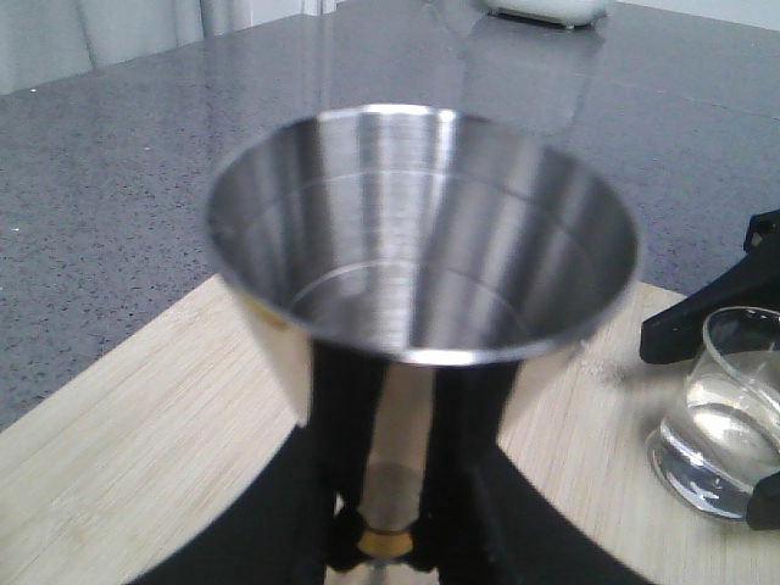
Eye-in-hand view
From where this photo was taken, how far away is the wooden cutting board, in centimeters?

It's about 21 cm away.

